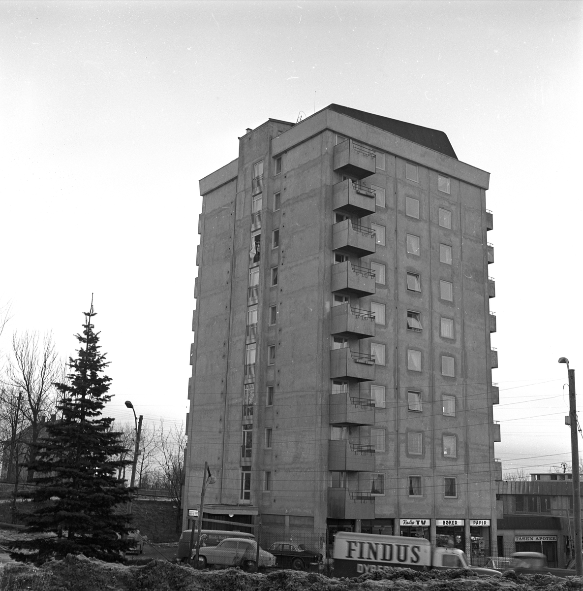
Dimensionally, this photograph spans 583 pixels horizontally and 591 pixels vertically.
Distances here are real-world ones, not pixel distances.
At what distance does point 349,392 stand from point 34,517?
90.8ft

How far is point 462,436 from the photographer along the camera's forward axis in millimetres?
57000

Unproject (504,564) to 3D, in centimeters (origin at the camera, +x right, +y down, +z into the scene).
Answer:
(1262, 1590, 4172)

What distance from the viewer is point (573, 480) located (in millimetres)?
32969

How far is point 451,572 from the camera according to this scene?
1606 centimetres

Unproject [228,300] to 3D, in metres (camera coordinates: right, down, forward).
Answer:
(-5.25, 0.43, 58.72)

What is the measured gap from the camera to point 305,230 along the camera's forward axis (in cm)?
5319

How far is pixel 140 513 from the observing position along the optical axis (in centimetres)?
6631

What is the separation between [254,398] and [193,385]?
32.4ft

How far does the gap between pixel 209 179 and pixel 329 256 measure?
1831 cm

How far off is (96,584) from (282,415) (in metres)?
36.8

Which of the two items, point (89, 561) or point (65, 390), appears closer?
point (89, 561)

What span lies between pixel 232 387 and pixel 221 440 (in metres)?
4.33

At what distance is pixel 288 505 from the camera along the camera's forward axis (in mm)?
48906

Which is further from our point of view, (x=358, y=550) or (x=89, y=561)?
(x=358, y=550)

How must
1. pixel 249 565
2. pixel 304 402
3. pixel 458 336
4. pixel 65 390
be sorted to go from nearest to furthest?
1. pixel 65 390
2. pixel 249 565
3. pixel 304 402
4. pixel 458 336

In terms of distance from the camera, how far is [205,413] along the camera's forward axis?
58.7 meters

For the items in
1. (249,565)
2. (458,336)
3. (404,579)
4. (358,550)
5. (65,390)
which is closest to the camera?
(404,579)

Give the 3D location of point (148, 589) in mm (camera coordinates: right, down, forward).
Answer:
(-2990, 6150, 14758)

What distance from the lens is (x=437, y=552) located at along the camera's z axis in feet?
78.4

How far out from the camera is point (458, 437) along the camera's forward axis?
5675 centimetres

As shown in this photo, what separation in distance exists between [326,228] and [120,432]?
2705cm

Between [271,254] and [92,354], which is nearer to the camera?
[92,354]
